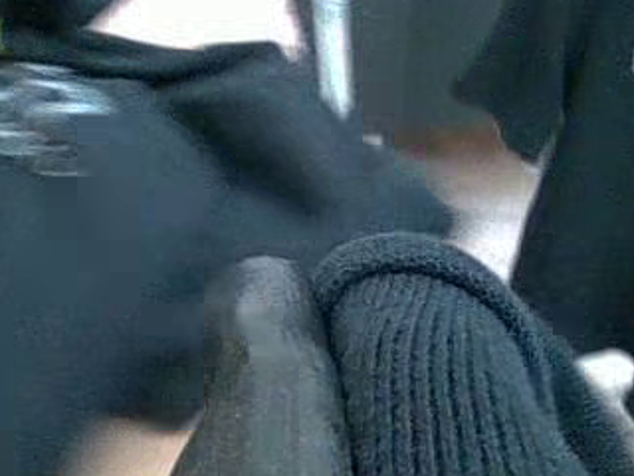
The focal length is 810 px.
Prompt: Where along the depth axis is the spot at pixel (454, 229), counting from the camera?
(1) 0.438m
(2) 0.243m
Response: 2

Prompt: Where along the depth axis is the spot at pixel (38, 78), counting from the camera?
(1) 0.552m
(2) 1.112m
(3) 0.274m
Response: 3

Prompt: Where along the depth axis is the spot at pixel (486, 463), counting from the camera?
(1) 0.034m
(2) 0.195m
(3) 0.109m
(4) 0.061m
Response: 4

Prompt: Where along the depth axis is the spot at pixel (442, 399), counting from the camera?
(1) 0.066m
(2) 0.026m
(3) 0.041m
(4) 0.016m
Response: 1

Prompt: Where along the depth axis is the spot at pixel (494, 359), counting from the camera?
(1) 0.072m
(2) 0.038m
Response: 1

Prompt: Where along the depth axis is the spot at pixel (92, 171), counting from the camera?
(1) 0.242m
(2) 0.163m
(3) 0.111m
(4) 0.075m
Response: 1

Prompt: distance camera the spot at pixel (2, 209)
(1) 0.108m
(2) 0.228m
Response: 2

